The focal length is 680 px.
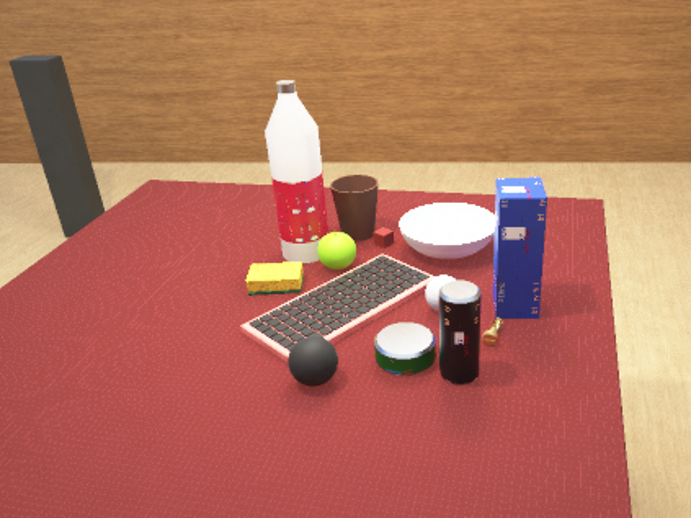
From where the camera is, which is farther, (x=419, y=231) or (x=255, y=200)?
(x=255, y=200)

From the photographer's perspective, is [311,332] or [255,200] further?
[255,200]

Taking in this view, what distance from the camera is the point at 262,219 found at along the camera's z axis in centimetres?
140.6

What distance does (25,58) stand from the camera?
2.624m

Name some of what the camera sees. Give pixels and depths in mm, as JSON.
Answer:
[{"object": "keyboard", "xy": [338, 304], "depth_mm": 1062}, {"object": "can", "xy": [405, 348], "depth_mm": 915}, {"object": "box", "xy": [518, 247], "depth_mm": 959}, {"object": "ball", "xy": [312, 361], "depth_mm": 879}]

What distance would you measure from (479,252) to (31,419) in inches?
29.42

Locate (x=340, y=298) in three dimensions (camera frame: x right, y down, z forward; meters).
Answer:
(-0.007, 0.062, 1.079)

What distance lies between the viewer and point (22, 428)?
89.4cm

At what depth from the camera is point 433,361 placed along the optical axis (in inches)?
36.74

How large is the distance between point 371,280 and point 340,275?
0.194 feet

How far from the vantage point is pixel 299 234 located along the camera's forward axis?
119.9 cm

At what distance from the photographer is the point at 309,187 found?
1.164 m

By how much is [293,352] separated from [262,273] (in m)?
0.276

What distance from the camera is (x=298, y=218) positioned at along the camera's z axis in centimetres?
118.4

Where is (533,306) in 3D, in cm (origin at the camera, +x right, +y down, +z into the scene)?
(28.0, 7.0, 100.2)

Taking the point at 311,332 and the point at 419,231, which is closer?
the point at 311,332

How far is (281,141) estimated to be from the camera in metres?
1.122

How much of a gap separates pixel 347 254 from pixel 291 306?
5.99 inches
